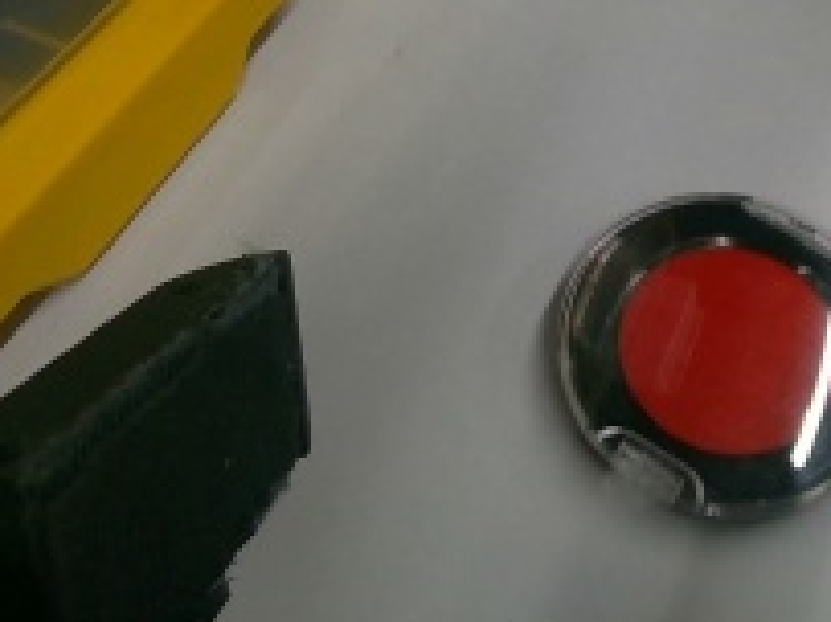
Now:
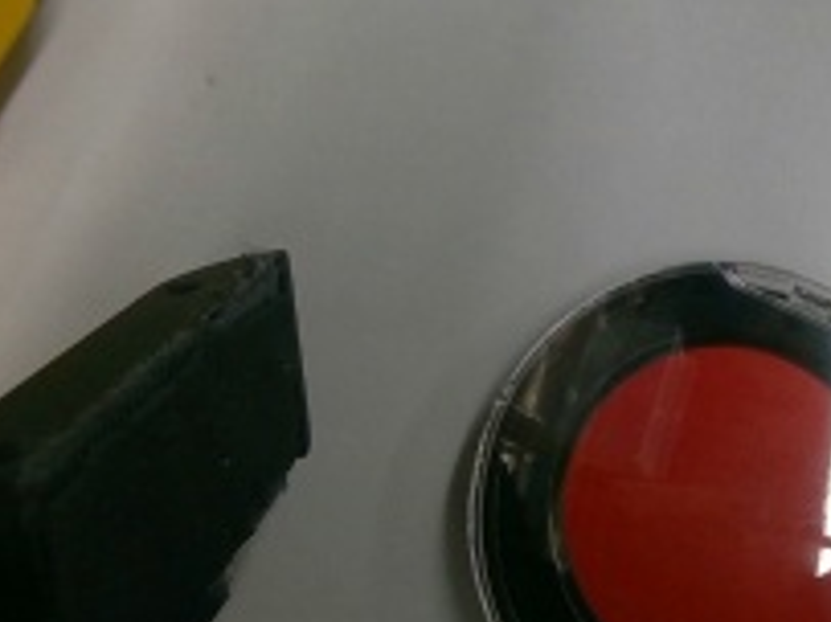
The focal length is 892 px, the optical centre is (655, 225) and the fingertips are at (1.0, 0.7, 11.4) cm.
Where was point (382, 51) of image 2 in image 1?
[516, 46]
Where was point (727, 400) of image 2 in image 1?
[735, 281]
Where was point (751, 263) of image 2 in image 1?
[761, 200]
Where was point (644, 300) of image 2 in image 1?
[685, 211]
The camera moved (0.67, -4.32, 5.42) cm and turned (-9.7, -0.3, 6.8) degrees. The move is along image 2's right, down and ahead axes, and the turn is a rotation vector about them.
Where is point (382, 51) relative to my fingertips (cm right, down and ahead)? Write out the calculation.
Same point in image 1: (516, 46)
Lens distortion: small
Corrected for the turn = (516, 46) rotated by (9.7, 0.3, -6.8) degrees = (484, -99)
Disparity in y = -99 - 51 = -150 px
Pixels from centre = -99 - 225 = -324 px
Depth = (focal length * move down - pixels from centre * move ahead) / disparity = (892 * (-4.32) - (-324) * 5.42) / (-150) = (-3853.44 - (-1756.08)) / (-150) = -2097.36 / (-150) = 14.0 cm
Right of the camera = (x - centre x) * depth / focal length = (382 - 655) * 14.0 / 892 = -4.3 cm
Down from the camera = (y - centre y) * depth / focal length = (51 - 225) * 14.0 / 892 = -2.7 cm
Offset = (right, down, depth) - fingertips = (-4.3, -2.7, 14.0) - (1.0, 0.7, 11.4) = (-5.3, -3.4, 2.6) cm
Would closing now pinch that exact spot? no
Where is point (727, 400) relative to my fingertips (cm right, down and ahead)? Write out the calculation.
Same point in image 1: (735, 281)
Lens distortion: small
Corrected for the turn = (735, 281) rotated by (9.7, 0.3, -6.8) degrees = (737, 120)
Disparity in y = 120 - 400 = -280 px
Pixels from centre = 120 - 225 = -105 px
Depth = (focal length * move down - pixels from centre * move ahead) / disparity = (892 * (-4.32) - (-105) * 5.42) / (-280) = (-3853.44 - (-569.1)) / (-280) = -3284.34 / (-280) = 11.7 cm
Right of the camera = (x - centre x) * depth / focal length = (727 - 655) * 11.7 / 892 = 0.9 cm
Down from the camera = (y - centre y) * depth / focal length = (400 - 225) * 11.7 / 892 = 2.3 cm
Offset = (right, down, depth) - fingertips = (0.9, 2.3, 11.7) - (1.0, 0.7, 11.4) = (-0.1, 1.6, 0.3) cm
Would closing now pinch that exact spot? maybe
